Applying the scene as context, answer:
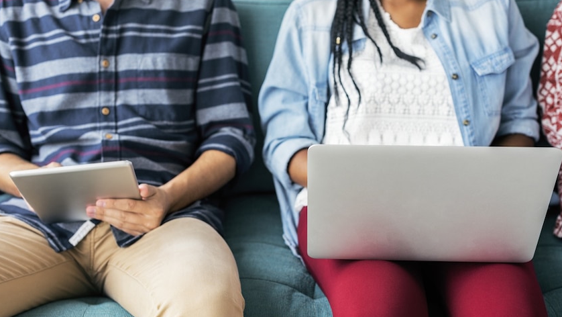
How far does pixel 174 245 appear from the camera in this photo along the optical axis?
3.27ft

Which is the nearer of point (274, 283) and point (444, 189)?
point (444, 189)

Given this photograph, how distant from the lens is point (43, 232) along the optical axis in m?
1.06

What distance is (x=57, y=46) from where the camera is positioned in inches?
47.3

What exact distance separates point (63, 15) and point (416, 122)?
851 millimetres

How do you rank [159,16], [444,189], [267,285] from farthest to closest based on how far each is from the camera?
1. [159,16]
2. [267,285]
3. [444,189]

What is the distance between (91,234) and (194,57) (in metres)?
0.48

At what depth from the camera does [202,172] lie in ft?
3.86

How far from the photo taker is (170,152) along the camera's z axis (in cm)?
123

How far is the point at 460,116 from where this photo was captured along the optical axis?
116 centimetres

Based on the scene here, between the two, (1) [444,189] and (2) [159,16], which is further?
(2) [159,16]

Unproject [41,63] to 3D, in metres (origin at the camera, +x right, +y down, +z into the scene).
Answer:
(-0.55, -0.22, 1.21)

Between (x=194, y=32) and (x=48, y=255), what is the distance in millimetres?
600

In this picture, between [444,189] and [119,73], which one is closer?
[444,189]

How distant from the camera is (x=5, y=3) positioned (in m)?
1.23

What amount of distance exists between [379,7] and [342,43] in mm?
129

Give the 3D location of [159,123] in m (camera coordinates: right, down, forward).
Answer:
(-0.29, -0.08, 1.23)

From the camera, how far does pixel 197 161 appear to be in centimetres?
121

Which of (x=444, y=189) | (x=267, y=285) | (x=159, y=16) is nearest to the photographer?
(x=444, y=189)

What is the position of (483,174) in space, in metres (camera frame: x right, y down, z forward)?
(0.29, 0.02, 0.75)

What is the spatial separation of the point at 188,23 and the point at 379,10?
46 cm

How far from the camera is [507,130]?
4.14 feet

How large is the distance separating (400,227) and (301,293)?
12.7 inches
